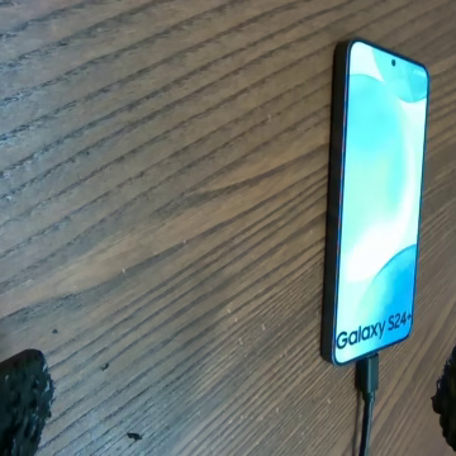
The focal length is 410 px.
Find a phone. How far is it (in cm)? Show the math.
Position in the image: (380, 94)
Edges: (366, 355), (382, 48)
Span in the image = sqrt((382 - 366)^2 + (355 - 48)^2) = 307 px
Actual span: about 15.7 cm
Distance = focal length * actual span / span in the image = 410 * 15.7 / 307 = 21.0 cm
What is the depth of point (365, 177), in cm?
20.2
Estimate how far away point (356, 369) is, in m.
0.228
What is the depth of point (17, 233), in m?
0.112
